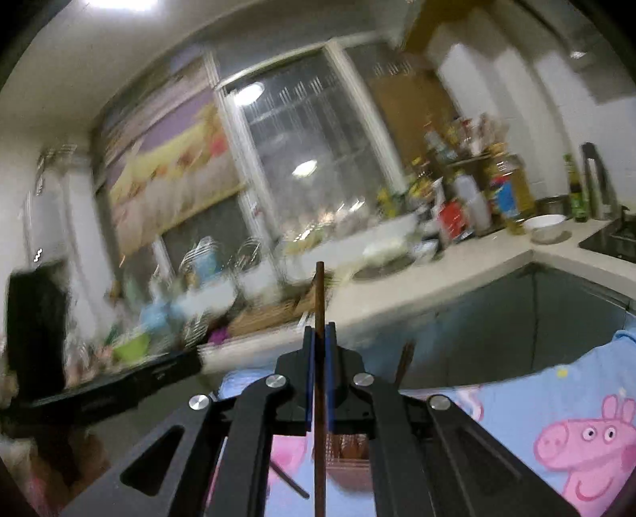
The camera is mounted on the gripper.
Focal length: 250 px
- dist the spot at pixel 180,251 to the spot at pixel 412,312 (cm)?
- 128.1 centimeters
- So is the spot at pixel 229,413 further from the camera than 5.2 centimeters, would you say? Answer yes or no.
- yes
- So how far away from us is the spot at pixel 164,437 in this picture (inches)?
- 1.8 inches
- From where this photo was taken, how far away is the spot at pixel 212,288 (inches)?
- 47.3 inches
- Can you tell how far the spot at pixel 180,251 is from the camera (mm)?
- 1290 millimeters
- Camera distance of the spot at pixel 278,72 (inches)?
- 47.9 inches
